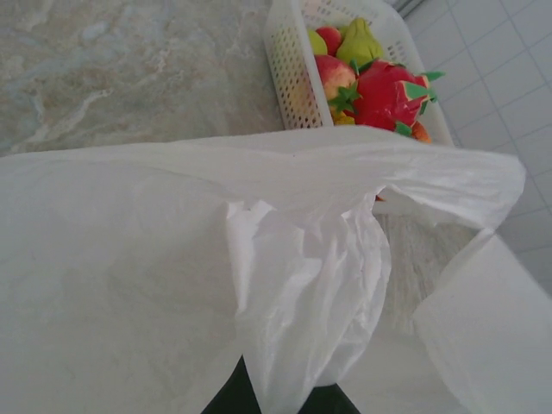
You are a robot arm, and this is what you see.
Query: Could you estimate how far the surface at (x=443, y=58) is from the camera? No need to be exact.
Result: around 29 inches
Query: Could you estimate how far the surface at (x=223, y=36) is from the camera? No need to be exact.
Result: around 18 inches
Query: Could you estimate how far the surface at (x=112, y=127) is from the camera? No need to be exact.
Result: around 12 inches
